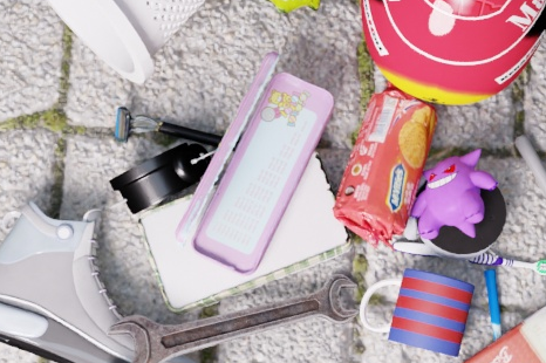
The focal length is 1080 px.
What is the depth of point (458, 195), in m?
1.066
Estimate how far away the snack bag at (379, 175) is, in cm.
111.4
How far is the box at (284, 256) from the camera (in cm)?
112.7
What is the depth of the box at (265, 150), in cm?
107.0
